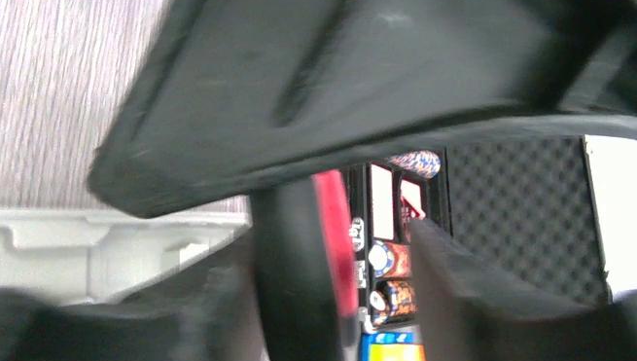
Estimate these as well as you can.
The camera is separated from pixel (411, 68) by 7.1 centimetres.
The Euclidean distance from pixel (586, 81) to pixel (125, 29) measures 32.7 centimetres.
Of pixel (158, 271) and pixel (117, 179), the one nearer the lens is pixel (117, 179).
